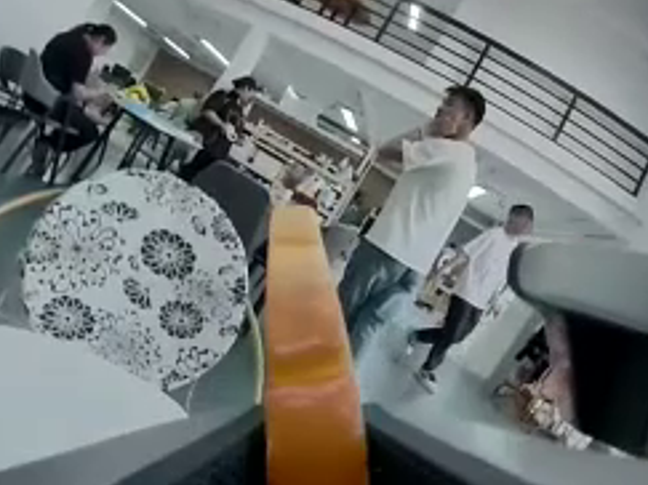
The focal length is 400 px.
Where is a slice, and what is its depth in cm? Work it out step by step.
Pixel: (313, 411)
Opposite edges: (265, 412), (361, 407)
Apparent size = √((361 − 265)² + (412 − 407)²) = 96 px
Physical size ≈ 2.3 cm
Distance from the camera = focal length × physical size ÷ apparent size = 400 × 2.3 ÷ 96 = 9.6 cm
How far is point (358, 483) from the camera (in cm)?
8.7
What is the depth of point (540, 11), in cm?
444.6
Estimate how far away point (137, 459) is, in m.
0.075
